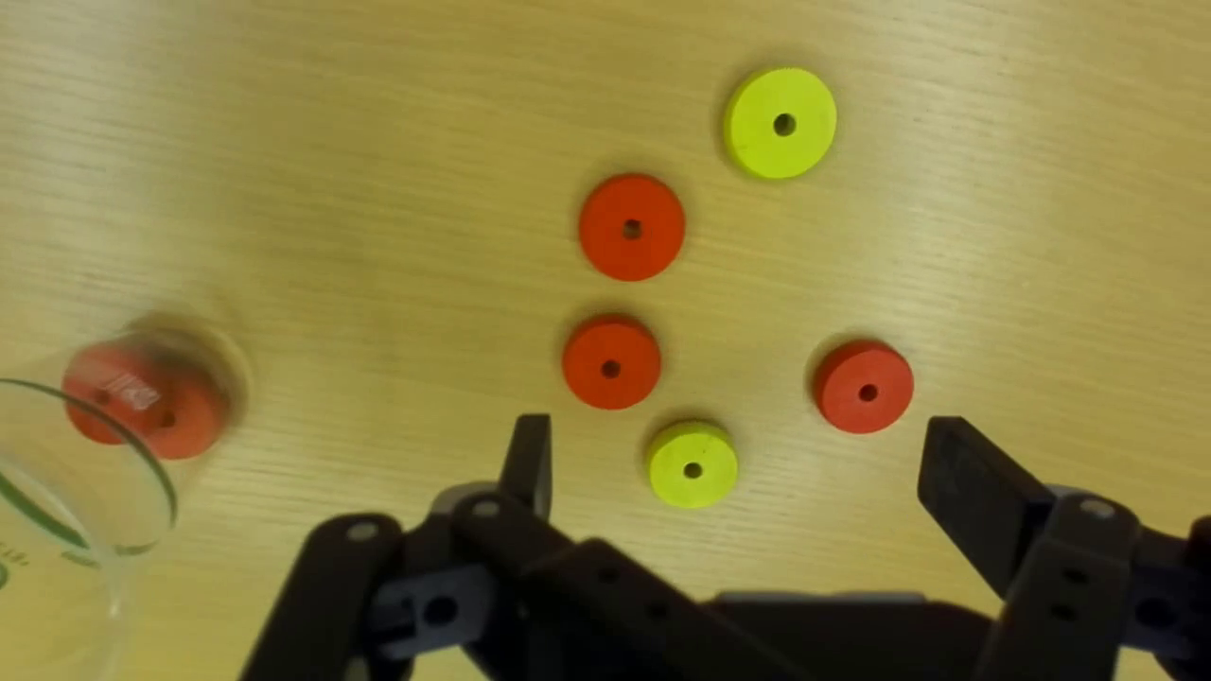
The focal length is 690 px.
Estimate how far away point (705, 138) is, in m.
0.24
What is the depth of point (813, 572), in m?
0.31
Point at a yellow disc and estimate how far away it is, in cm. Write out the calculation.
Position in the image: (693, 487)
Edge pixels: (647, 467), (737, 460)
Apparent size = sqrt((737 - 647)^2 + (467 - 460)^2) = 90 px
Actual size ≈ 3.6 cm
Distance from the camera = focal length * actual size / apparent size = 690 * 3.6 / 90 = 27.6 cm
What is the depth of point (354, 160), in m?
0.24
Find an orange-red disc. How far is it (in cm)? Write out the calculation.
Position in the image: (611, 346)
Edge pixels: (561, 361), (660, 361)
Apparent size = 660 - 561 = 99 px
Actual size ≈ 3.7 cm
Distance from the camera = focal length * actual size / apparent size = 690 * 3.7 / 99 = 25.8 cm
